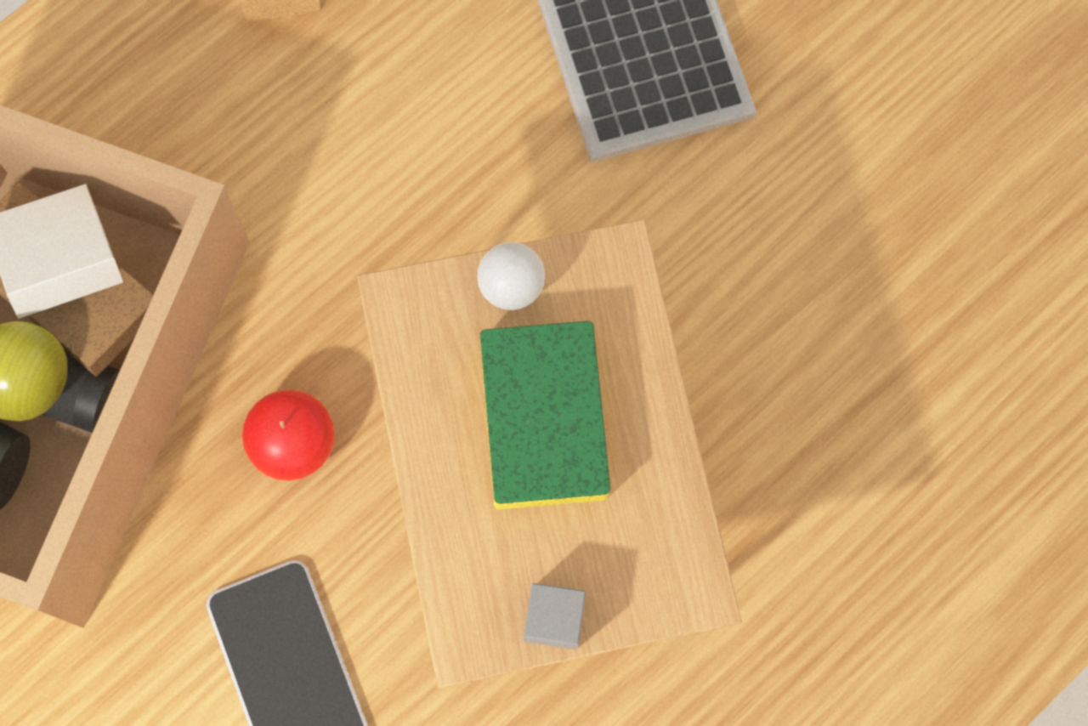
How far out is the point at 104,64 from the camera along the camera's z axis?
4.136 feet

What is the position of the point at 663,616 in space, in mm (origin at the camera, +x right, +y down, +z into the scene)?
(74, 156, 1028)

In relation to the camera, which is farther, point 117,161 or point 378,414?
point 378,414

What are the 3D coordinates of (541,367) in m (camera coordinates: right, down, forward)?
(-0.001, 0.003, 1.038)

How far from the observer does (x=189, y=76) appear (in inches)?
49.60

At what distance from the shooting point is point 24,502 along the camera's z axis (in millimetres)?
1174

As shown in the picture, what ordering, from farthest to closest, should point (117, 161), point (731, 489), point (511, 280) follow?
point (731, 489), point (117, 161), point (511, 280)

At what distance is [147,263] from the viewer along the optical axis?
48.02 inches

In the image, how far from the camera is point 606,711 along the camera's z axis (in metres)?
1.153

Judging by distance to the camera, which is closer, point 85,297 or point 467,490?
point 467,490

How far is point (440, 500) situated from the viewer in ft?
3.420

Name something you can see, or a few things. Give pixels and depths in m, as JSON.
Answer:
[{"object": "box", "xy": [54, 252], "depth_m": 1.114}, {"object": "ball", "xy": [511, 275], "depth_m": 1.036}]

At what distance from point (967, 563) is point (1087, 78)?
39.0 cm

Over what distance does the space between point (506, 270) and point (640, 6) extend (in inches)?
12.91

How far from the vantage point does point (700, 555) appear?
40.88 inches

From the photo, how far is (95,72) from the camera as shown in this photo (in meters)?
1.259

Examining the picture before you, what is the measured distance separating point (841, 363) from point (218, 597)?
0.476m

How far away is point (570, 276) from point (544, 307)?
2.7 centimetres
